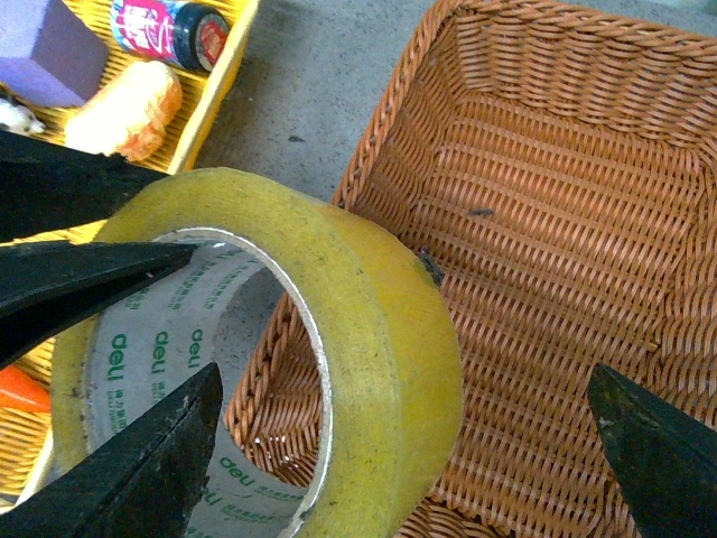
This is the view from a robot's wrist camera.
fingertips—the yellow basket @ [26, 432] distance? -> About 13.0 in straight-line.
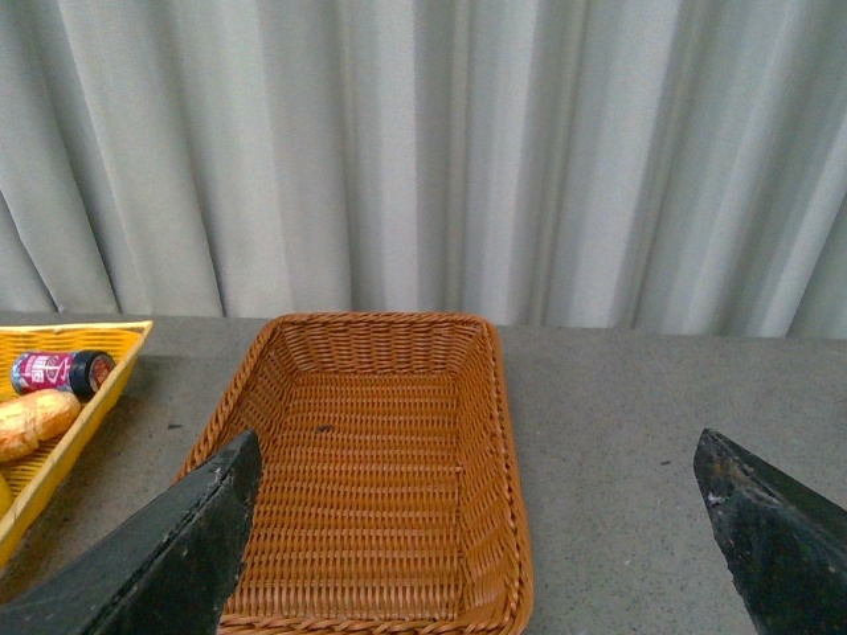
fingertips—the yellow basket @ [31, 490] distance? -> About 17.1 in straight-line.
